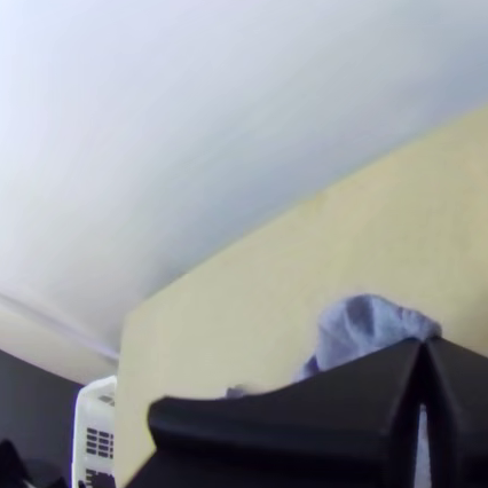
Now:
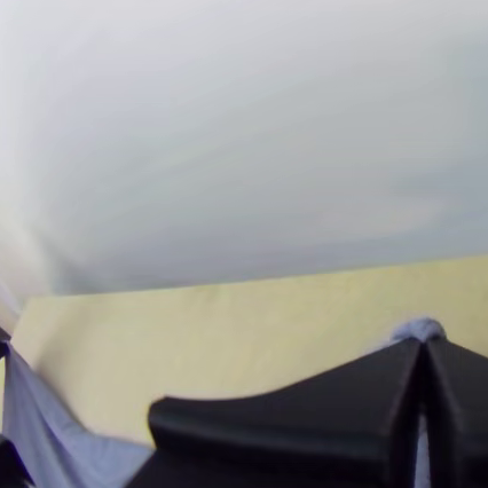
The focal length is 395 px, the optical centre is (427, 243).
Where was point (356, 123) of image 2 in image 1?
[387, 54]
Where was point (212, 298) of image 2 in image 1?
[322, 200]
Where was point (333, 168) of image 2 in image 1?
[379, 88]
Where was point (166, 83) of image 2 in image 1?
[244, 69]
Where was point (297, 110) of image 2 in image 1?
[346, 57]
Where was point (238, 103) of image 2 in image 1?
[304, 65]
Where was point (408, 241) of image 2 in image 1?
[440, 124]
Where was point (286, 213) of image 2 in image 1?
[352, 132]
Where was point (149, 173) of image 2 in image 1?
[237, 142]
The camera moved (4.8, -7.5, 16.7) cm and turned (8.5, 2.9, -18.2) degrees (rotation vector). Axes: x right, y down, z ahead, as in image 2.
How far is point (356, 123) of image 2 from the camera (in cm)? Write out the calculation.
In image 1: (387, 54)
Lens distortion: too large to triangulate
Depth ≈ 29.5 cm
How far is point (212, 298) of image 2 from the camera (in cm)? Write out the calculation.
In image 1: (322, 200)
Lens distortion: too large to triangulate
Depth ≈ 31.1 cm
